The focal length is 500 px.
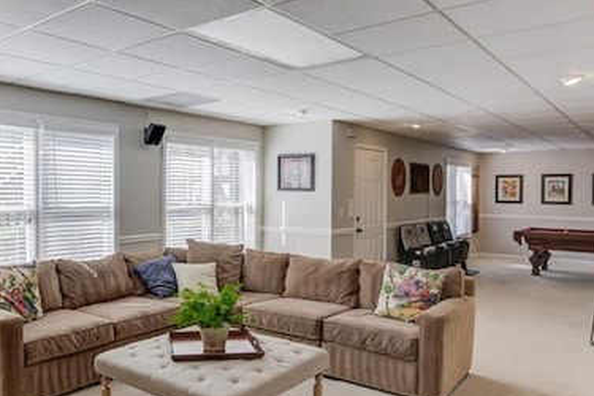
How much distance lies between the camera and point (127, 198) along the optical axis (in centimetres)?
529

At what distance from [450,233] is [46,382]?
26.1 ft

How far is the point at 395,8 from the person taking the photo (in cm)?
259

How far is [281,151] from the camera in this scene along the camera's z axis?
6994 millimetres

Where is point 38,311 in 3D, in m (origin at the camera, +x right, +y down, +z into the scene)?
(-1.94, 0.85, 3.61)

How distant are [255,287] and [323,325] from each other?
119 centimetres

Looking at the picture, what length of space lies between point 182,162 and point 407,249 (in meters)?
3.97

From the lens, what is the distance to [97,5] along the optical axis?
8.11 feet

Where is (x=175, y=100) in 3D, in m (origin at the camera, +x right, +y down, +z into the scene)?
(-1.27, -1.01, 5.10)

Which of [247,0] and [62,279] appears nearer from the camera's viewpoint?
[247,0]

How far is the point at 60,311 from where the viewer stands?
385 cm

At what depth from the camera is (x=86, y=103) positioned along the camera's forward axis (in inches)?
192

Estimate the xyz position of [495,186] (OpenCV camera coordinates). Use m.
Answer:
(4.37, -0.27, 11.68)

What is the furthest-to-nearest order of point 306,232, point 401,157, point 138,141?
point 401,157 → point 306,232 → point 138,141

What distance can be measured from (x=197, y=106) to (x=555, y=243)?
6.44 meters

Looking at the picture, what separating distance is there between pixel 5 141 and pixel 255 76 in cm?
228

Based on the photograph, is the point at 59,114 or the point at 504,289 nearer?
the point at 59,114

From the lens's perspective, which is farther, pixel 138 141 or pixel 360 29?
pixel 138 141

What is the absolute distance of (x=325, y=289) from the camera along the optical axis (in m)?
4.50

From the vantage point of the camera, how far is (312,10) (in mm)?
2579

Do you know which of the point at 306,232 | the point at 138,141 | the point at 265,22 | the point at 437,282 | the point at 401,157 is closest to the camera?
the point at 265,22

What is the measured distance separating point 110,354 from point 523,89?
3994 millimetres

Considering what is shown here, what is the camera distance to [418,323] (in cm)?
356
